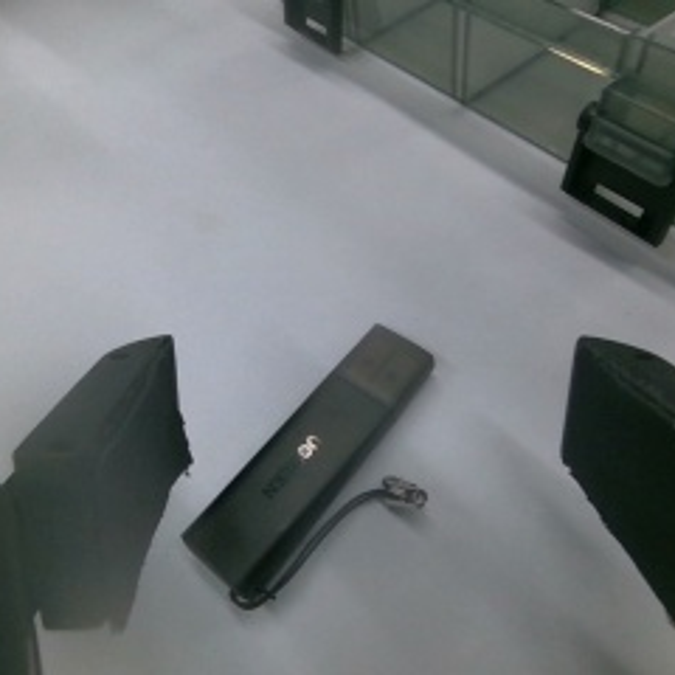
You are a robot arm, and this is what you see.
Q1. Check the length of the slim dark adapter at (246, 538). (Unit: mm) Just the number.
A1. 60

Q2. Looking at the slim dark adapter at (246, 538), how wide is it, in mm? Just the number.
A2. 17

